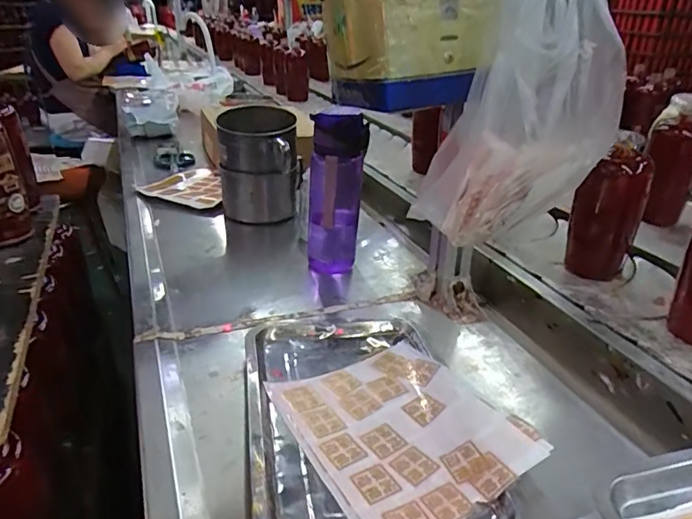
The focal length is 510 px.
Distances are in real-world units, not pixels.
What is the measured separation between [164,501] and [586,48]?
0.52 m

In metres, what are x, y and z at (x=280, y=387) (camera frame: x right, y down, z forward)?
(-0.064, 0.126, 0.504)

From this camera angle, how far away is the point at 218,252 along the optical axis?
0.78 meters

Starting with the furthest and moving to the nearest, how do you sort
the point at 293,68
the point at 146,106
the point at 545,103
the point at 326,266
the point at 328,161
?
the point at 293,68
the point at 146,106
the point at 326,266
the point at 328,161
the point at 545,103

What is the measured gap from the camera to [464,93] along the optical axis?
1.587 feet

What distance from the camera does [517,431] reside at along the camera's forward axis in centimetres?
44.5

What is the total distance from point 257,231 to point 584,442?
1.854 ft

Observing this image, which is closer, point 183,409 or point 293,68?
point 183,409

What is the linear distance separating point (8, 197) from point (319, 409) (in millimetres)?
494

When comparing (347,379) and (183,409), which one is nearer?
(183,409)

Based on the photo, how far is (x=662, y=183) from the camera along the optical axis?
83.1 cm

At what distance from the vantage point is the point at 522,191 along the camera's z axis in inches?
18.59

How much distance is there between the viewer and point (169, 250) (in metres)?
0.78

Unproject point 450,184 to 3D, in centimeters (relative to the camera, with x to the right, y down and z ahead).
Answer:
(10.2, -7.3, 49.9)

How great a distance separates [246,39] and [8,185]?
4.756 feet

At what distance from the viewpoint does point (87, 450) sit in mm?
659

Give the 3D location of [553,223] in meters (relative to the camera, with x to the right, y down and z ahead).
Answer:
(0.336, -0.058, 0.832)

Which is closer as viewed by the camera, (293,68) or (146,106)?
(146,106)

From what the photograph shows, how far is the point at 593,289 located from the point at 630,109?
83.6 cm

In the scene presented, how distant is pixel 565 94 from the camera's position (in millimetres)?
438

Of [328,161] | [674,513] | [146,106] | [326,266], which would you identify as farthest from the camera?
[146,106]

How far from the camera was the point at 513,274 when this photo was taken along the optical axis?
67.3 centimetres

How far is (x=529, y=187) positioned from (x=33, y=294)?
0.56 meters
